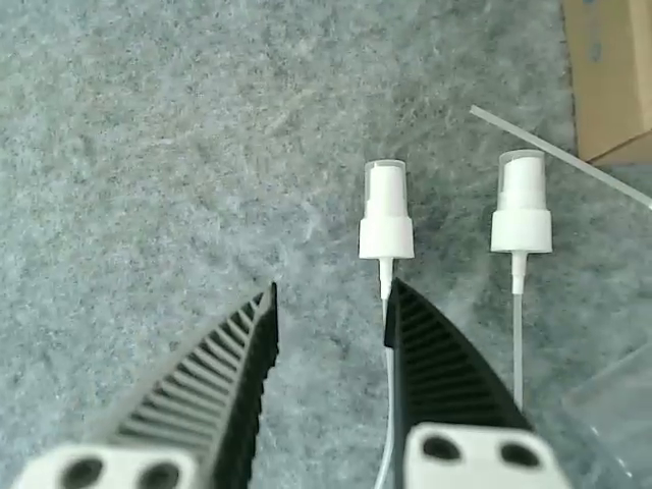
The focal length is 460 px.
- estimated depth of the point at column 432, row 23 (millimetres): 194
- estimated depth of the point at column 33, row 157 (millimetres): 218
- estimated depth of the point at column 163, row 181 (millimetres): 208
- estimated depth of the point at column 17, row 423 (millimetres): 217
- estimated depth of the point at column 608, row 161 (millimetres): 177
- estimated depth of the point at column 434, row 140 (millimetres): 192
